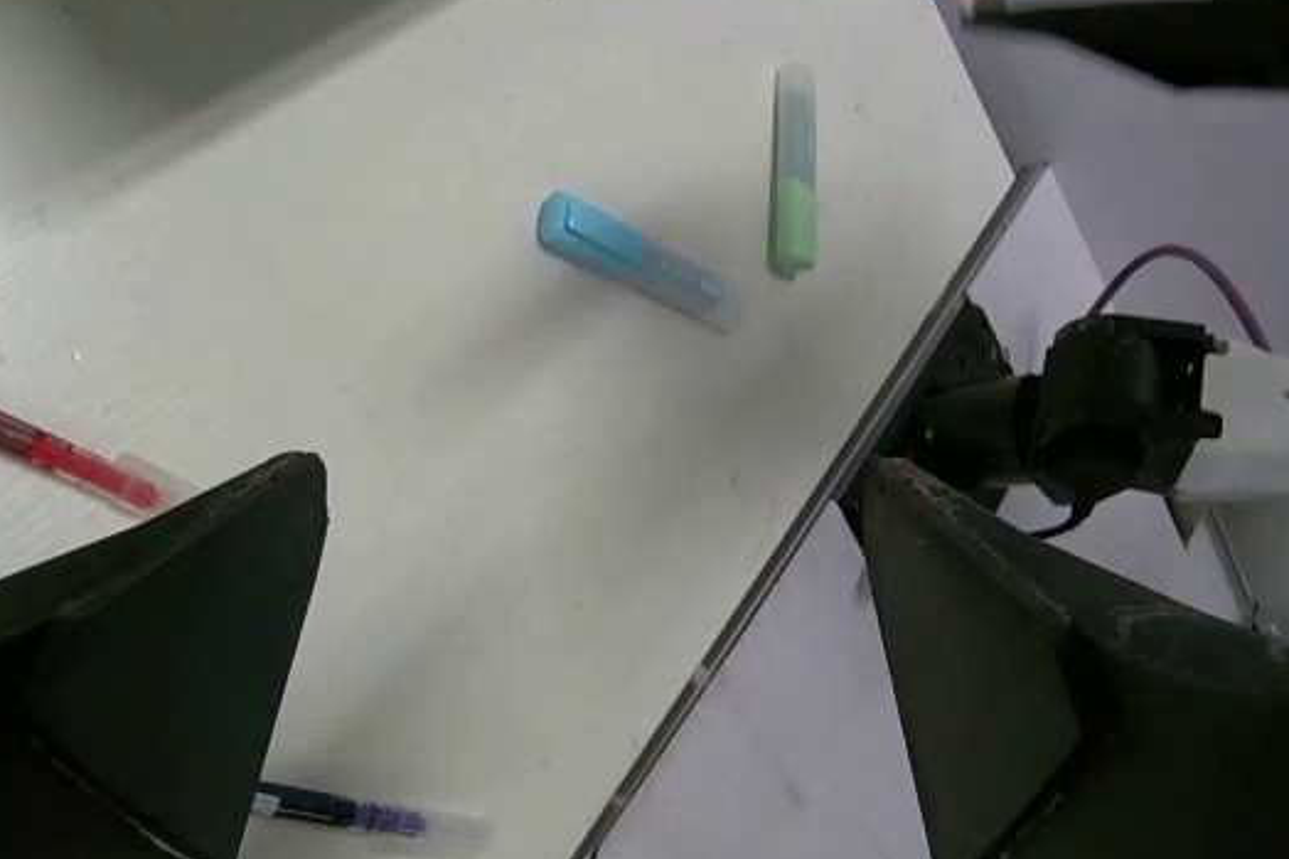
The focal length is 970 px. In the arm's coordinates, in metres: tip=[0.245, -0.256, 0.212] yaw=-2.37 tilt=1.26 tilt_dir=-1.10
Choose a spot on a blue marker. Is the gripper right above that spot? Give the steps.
Blue marker: pixel (579, 235)
Going straight down, the gripper lands at: (169, 547)
Error right in the picture ≈ 0.140 m
Error up in the picture ≈ 0.134 m
Picture right, in the arm's axes = (cos(yaw), sin(yaw)) = (cos(-2.37), sin(-2.37)) = (-0.717, -0.697)
Picture up, in the arm's axes = (-sin(yaw), cos(yaw)) = (0.697, -0.717)
Move = error right × picture right + error up × picture up = 0.140 × (-0.717, -0.697) + 0.134 × (0.697, -0.717) = (-0.007, -0.194) m
New position = tip + move = (0.245, -0.256) + (-0.007, -0.194) = (0.238, -0.450) m
Length of the move = √((-0.007)² + (-0.194)²) = 0.194 m
Lined up (within 0.02 m)? 0.194 ≥ 0.02, so no
